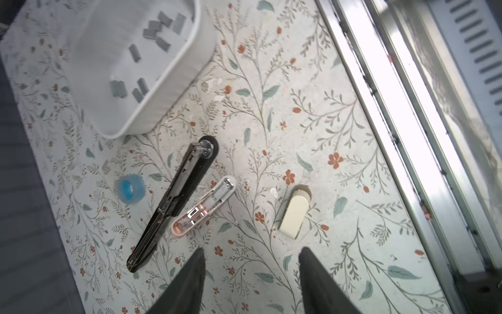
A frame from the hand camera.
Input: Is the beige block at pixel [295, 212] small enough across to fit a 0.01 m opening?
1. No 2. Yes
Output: 1. No
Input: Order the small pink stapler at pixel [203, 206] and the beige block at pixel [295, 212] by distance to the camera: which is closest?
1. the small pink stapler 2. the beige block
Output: 2. the beige block
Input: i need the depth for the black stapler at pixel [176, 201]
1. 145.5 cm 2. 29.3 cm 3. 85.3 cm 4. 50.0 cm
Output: 2. 29.3 cm
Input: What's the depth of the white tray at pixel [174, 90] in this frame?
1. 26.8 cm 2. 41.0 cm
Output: 1. 26.8 cm
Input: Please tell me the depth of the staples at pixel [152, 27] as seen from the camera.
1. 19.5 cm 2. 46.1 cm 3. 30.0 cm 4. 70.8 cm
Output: 3. 30.0 cm
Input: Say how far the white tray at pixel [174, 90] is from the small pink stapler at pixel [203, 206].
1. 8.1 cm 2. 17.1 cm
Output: 2. 17.1 cm
